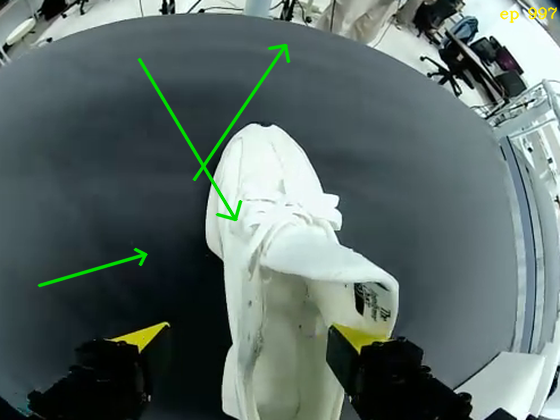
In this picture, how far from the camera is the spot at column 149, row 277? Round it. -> ~19 centimetres
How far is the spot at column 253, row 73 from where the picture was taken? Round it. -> ~29 centimetres
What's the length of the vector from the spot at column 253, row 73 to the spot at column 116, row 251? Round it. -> ~28 centimetres
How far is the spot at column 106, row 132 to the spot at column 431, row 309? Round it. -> ~47 centimetres
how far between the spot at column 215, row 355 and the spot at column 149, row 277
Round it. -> ~10 centimetres
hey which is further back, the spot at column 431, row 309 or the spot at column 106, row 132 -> The spot at column 431, row 309
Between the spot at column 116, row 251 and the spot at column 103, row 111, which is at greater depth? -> The spot at column 103, row 111
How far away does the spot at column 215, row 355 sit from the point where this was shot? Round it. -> ~18 centimetres
